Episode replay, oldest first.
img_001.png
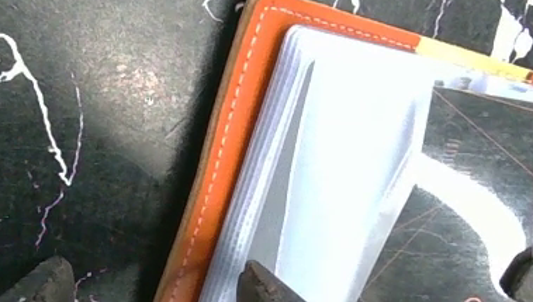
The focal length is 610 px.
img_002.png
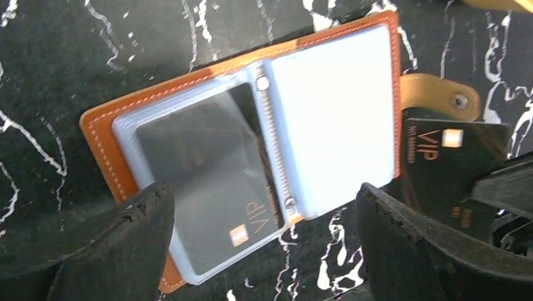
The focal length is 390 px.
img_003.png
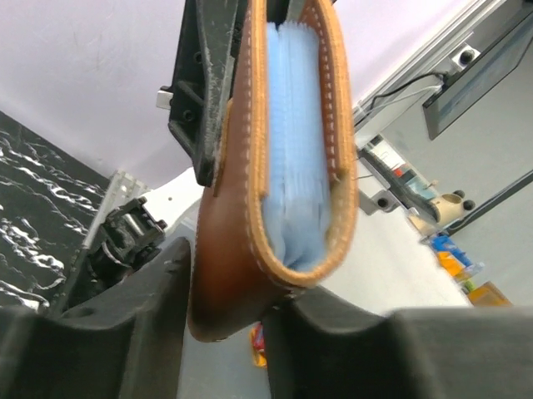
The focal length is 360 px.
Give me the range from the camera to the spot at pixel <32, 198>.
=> Roughly 552 millimetres.
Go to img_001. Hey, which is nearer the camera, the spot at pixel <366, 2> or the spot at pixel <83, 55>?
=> It looks like the spot at pixel <83, 55> is nearer.
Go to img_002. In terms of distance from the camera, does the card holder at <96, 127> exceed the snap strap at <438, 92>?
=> No
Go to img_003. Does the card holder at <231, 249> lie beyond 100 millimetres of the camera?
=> No
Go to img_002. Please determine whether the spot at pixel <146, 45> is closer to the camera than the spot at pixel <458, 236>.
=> No
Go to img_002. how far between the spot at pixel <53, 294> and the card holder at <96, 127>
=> approx 97 millimetres
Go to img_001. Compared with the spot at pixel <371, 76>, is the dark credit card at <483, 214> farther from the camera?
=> Yes
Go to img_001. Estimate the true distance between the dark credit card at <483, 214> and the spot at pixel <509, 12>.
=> About 59 millimetres apart.
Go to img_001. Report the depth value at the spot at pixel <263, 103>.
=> 144 millimetres, roughly.
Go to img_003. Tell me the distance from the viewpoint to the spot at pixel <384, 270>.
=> I'd estimate 2837 millimetres.
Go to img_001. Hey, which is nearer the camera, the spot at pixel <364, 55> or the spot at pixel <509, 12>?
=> The spot at pixel <364, 55> is in front.
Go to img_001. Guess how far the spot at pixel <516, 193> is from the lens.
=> 187 millimetres, roughly.
